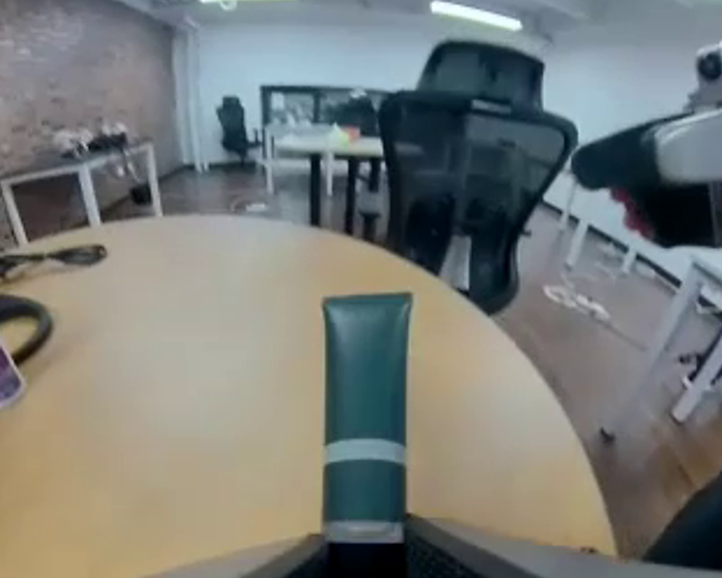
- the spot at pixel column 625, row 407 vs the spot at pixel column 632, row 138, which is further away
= spot at pixel column 625, row 407
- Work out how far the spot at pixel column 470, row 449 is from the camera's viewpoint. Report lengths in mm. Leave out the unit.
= 232
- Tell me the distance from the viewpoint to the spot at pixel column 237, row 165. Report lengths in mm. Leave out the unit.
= 5608
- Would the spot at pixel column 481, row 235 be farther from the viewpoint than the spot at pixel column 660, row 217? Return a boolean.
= True
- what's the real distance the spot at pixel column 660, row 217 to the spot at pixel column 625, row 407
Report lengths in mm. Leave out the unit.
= 1343
